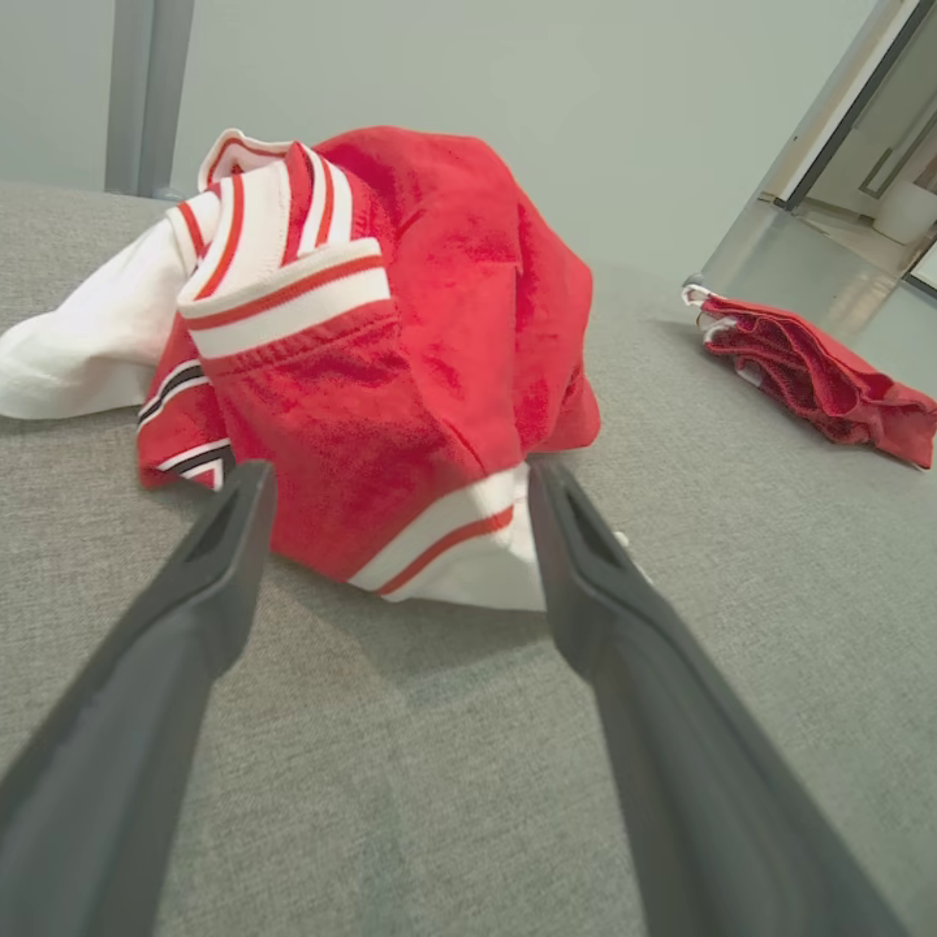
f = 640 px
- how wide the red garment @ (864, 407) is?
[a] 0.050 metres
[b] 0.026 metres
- a
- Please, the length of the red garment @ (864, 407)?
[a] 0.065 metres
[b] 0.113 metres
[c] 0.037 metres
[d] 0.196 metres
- d
